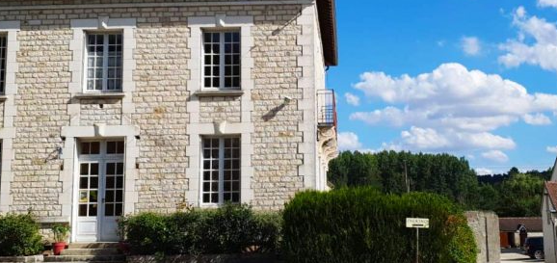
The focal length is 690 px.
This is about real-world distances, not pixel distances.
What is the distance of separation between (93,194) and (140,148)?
143 centimetres

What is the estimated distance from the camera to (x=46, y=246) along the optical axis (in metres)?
14.5

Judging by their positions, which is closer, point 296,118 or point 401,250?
point 401,250

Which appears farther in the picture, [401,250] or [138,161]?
[138,161]

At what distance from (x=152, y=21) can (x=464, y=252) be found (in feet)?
27.3

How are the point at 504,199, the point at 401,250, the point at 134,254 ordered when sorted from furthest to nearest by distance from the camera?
the point at 504,199, the point at 134,254, the point at 401,250

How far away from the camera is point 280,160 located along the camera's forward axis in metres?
14.8

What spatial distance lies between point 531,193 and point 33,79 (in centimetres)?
6653

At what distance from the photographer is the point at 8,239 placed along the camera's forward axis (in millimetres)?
13969

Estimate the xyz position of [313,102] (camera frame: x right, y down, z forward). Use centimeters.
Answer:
(77, -63, 1492)

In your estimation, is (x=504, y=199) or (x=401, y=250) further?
(x=504, y=199)

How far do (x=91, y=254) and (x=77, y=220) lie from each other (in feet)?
3.93

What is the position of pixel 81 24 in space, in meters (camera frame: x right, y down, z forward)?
(-4.41, -2.41, 15.51)

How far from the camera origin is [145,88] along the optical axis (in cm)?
1528

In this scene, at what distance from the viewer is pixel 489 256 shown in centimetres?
2085

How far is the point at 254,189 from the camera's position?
48.5 ft

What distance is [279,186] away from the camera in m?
14.7

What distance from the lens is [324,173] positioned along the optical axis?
1982 cm

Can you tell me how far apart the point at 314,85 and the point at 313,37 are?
1065 mm

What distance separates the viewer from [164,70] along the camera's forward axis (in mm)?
15285

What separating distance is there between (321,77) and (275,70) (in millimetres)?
5535

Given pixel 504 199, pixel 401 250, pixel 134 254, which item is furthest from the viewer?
pixel 504 199

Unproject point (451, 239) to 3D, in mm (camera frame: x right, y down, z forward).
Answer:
(2987, 1859, 11818)
